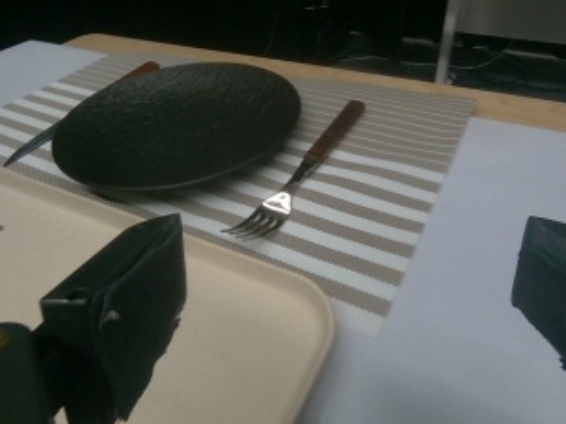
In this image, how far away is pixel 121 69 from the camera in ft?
1.641

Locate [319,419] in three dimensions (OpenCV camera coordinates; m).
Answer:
(0.017, 0.094, 0.180)

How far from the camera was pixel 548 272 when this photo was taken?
0.079 metres

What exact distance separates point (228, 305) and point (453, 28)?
5.261 feet

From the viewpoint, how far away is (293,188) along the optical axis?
0.299 m

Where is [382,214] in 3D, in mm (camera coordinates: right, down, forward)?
(68, 2, 273)

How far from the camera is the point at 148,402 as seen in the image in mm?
193

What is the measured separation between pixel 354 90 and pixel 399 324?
27.8cm

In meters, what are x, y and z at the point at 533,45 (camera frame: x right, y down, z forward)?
(1.149, -0.765, 1.780)

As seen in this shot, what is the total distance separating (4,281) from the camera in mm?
259

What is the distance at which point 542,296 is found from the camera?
8.1cm

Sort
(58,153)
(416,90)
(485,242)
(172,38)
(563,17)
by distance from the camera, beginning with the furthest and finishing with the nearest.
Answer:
1. (172,38)
2. (563,17)
3. (416,90)
4. (58,153)
5. (485,242)

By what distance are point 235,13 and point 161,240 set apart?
5.319ft

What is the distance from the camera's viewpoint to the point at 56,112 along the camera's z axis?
0.430 m

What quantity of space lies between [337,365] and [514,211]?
0.535 ft

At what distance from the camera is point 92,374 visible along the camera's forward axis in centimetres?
6.5

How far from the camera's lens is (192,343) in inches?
8.41

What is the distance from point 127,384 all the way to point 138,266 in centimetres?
2.0

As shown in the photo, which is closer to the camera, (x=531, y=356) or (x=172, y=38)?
(x=531, y=356)

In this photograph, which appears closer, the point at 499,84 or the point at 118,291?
the point at 118,291

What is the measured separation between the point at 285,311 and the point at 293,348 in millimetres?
23

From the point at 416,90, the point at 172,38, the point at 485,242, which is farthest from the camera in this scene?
the point at 172,38

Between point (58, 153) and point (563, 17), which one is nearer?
point (58, 153)
